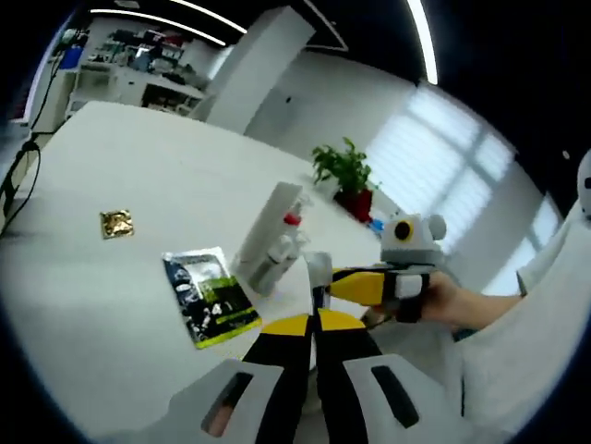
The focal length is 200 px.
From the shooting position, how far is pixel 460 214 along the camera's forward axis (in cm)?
178.2

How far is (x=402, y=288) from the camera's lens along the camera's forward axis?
0.158 meters

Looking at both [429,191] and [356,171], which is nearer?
[356,171]

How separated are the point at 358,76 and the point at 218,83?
7.138 ft

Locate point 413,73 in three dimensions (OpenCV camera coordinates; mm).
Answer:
(1684, -2179, 1906)

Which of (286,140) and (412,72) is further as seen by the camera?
(286,140)

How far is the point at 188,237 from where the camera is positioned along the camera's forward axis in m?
0.323

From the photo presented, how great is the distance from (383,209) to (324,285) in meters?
2.456

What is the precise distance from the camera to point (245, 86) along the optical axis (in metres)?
2.311

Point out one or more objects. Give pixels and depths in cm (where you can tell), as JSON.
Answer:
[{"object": "small gold packet", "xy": [117, 223]}, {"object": "green-black sachet", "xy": [207, 296], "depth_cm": 25.5}, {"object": "potted plant", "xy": [343, 171], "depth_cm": 103.0}, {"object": "white table", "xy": [112, 166]}, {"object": "red-collared pump bottle", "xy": [292, 222], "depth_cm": 33.0}, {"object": "thin silvery sachet", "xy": [319, 269], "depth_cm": 14.3}]

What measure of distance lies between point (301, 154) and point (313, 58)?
2.070 meters

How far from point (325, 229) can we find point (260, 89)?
2.799 metres

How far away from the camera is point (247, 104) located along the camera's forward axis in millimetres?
2587

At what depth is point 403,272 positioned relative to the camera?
0.562 ft

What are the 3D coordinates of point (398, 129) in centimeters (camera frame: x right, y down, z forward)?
(131.7, -120.9, 216.7)

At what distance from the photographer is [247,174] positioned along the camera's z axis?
718 millimetres

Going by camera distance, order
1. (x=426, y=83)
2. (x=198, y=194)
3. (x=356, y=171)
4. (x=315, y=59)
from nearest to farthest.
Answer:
1. (x=198, y=194)
2. (x=356, y=171)
3. (x=426, y=83)
4. (x=315, y=59)

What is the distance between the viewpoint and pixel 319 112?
277.5 centimetres
